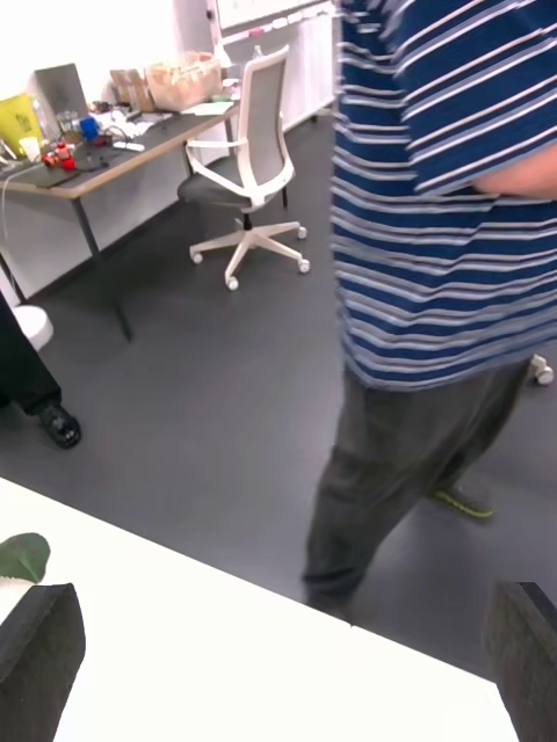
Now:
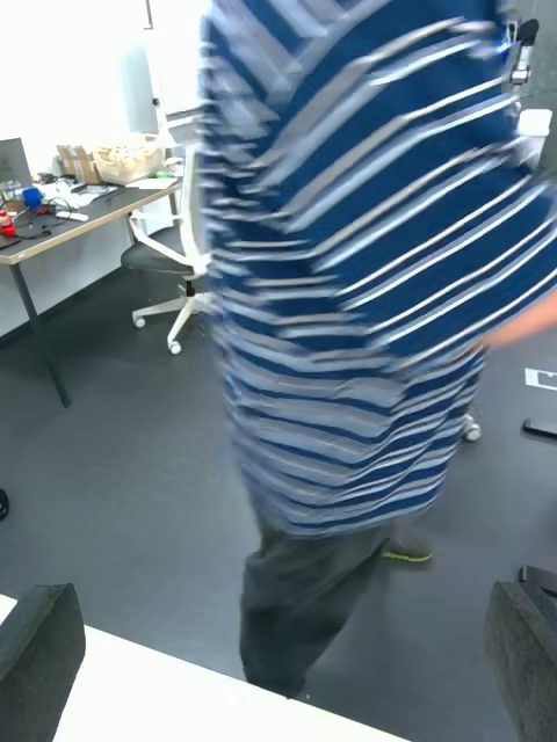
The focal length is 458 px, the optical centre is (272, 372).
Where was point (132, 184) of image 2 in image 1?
[188, 111]
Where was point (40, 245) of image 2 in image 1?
[99, 177]
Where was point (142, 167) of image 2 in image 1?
[197, 91]
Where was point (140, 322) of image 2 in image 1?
[198, 258]
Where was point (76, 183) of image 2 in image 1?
[130, 111]
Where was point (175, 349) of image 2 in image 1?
[233, 285]
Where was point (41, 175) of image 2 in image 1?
[96, 104]
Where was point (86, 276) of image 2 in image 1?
[144, 211]
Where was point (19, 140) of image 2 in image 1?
[73, 66]
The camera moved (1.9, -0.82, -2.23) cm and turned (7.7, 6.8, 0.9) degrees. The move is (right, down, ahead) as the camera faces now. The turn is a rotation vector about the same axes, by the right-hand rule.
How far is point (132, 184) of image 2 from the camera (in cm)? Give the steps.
In image 1: (188, 111)
Lens distortion: small
Without the rotation = (188, 111) rotated by (-7.7, -6.8, -0.9) degrees = (134, 183)
Parallax in x = 134 − 132 = 2 px, too small to triangulate
Depth ≈ 244.1 cm
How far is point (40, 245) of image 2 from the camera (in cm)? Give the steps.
In image 1: (99, 177)
Lens distortion: small
Without the rotation = (99, 177) rotated by (-7.7, -6.8, -0.9) degrees = (41, 241)
Parallax in y = 241 − 245 = -4 px, too small to triangulate
Depth ≈ 171.6 cm
